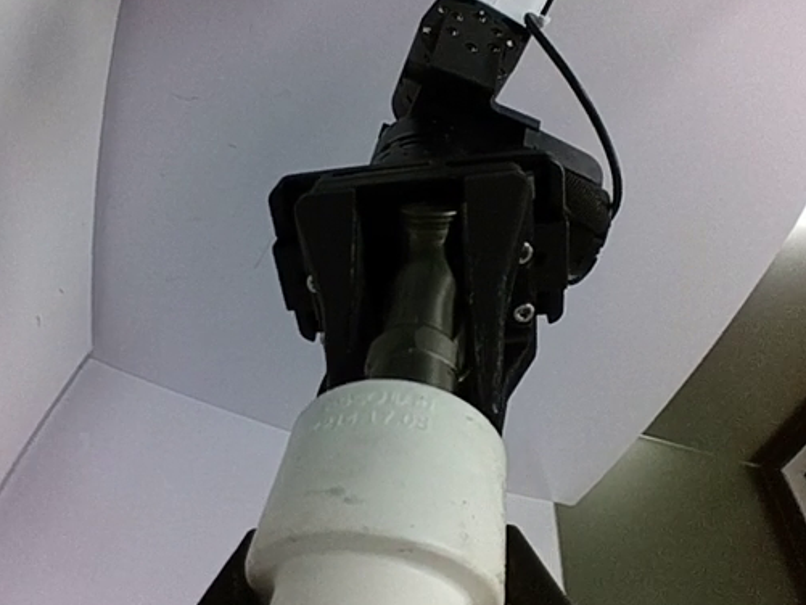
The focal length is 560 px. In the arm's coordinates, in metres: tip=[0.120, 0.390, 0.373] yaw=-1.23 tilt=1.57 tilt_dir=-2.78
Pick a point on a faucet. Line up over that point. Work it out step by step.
Faucet: at (423, 301)
Where the gripper would land: left of the picture
Gap right in the picture ≈ 0.027 m
Gap up in the picture ≈ -0.047 m
Picture right, in the arm's axes = (cos(yaw), sin(yaw)) = (cos(-1.23), sin(-1.23)) = (0.334, -0.942)
Picture up, in the arm's axes = (-sin(yaw), cos(yaw)) = (0.942, 0.334)
Move = gap right × picture right + gap up × picture up = 0.027 × (0.334, -0.942) + (-0.047) × (0.942, 0.334) = (-0.035, -0.041) m
Target = tip + move = (0.120, 0.390) + (-0.035, -0.041) = (0.085, 0.349) m
Length of the move = √((-0.035)² + (-0.041)²) = 0.054 m
Lined up to begin with (within 0.02 m)? 0.054 ≥ 0.02, so no
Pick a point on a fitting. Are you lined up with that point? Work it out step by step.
Fitting: at (390, 510)
Where the gripper would land: left of the picture
Gap right in the picture ≈ 0.025 m
Gap up in the picture ≈ 0.014 m
Picture right, in the arm's axes = (cos(yaw), sin(yaw)) = (cos(-1.23), sin(-1.23)) = (0.334, -0.942)
Picture up, in the arm's axes = (-sin(yaw), cos(yaw)) = (0.942, 0.334)
Move = gap right × picture right + gap up × picture up = 0.025 × (0.334, -0.942) + 0.014 × (0.942, 0.334) = (0.022, -0.019) m
Target = tip + move = (0.120, 0.390) + (0.022, -0.019) = (0.142, 0.371) m
Length of the move = √(0.022² + (-0.019)²) = 0.029 m
Lined up (within 0.02 m)? 0.029 ≥ 0.02, so no
